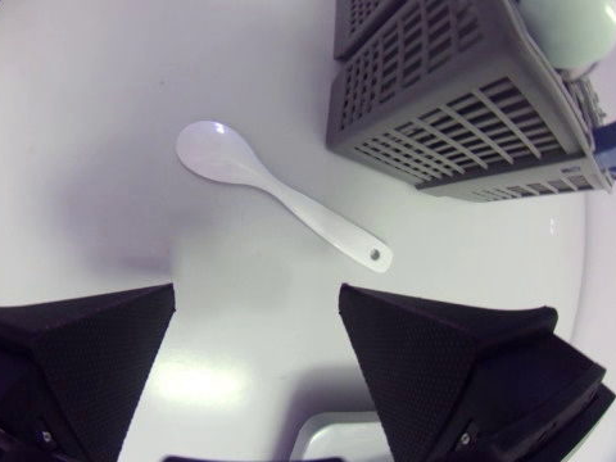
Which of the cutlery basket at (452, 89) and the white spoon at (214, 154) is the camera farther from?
It would be the white spoon.
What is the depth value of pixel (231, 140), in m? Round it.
Pixel (231, 140) sits about 0.13 m away.
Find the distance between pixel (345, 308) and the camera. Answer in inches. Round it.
4 in, roughly.
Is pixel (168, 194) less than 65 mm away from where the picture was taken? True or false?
False.
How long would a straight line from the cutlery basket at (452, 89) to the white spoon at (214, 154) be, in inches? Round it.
Straight line: 4 in.
